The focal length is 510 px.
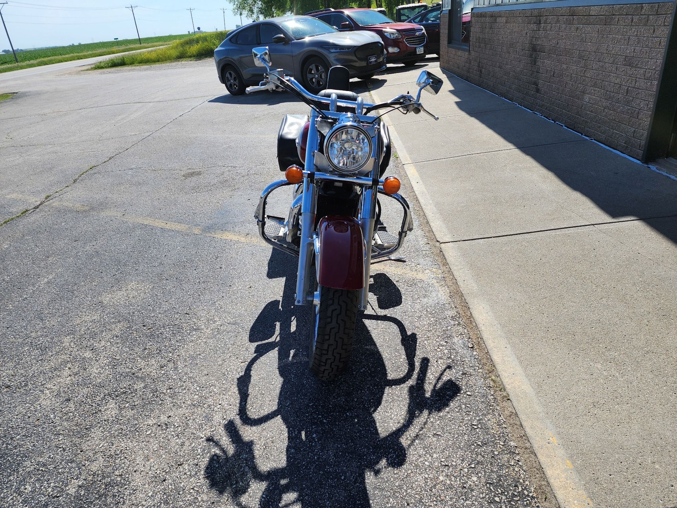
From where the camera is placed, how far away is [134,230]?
18.1 ft

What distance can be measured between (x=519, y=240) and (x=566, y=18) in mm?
4450

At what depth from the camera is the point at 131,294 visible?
13.9 ft

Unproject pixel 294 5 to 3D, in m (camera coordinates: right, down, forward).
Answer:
(-3.54, -19.85, 40.53)

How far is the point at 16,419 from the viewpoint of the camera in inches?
116

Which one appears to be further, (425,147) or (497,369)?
(425,147)

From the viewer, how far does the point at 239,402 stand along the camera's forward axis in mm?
2930

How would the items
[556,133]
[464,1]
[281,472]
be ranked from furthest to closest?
1. [464,1]
2. [556,133]
3. [281,472]

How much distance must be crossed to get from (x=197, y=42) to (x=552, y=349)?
125 ft

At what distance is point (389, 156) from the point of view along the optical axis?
374cm

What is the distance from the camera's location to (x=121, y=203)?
21.1 feet

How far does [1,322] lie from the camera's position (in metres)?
3.98

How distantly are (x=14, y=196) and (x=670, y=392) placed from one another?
7.83m

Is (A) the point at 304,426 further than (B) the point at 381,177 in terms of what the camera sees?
No

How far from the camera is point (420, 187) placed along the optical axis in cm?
595

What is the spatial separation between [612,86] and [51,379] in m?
6.52

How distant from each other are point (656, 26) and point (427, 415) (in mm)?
5023

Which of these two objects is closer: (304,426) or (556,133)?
(304,426)

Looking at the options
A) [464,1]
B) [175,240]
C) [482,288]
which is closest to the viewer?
[482,288]

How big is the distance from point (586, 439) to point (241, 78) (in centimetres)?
1293

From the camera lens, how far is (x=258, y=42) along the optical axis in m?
13.2

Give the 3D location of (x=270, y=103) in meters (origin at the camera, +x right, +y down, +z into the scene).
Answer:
(-1.61, -3.57, 12.04)

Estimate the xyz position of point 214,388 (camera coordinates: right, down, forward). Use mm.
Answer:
(-751, 813, 3061)
